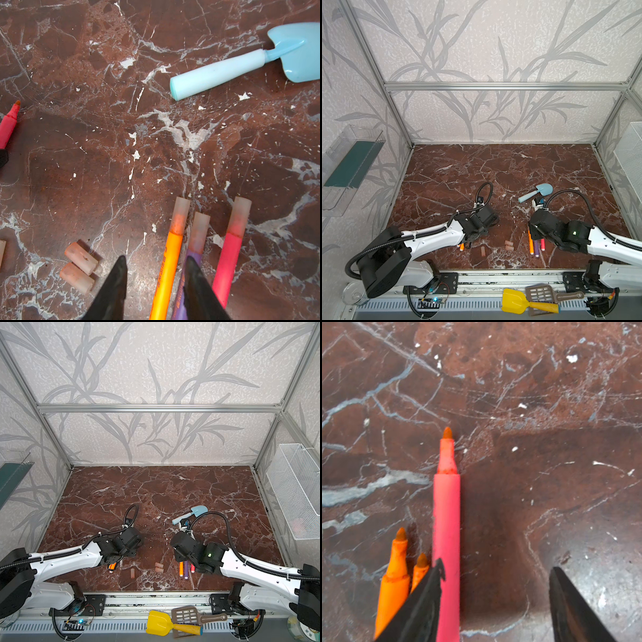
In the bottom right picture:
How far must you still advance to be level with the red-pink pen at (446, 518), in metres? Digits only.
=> 0.036
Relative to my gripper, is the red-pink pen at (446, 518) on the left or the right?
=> left
